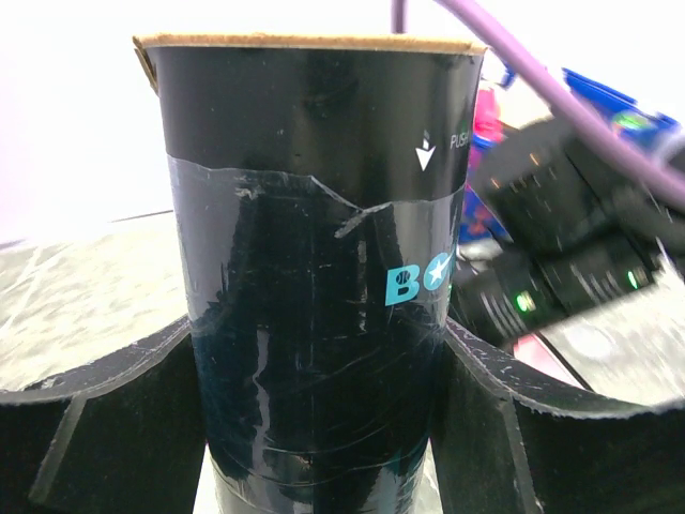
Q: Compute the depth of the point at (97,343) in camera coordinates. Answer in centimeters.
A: 52.7 centimeters
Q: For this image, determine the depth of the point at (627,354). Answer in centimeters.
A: 57.3 centimeters
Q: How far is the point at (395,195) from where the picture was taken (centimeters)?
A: 7.1 centimeters
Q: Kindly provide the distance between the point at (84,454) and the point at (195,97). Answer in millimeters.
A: 59 millimeters
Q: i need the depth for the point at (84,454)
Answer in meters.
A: 0.065 meters
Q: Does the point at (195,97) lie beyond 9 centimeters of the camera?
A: no
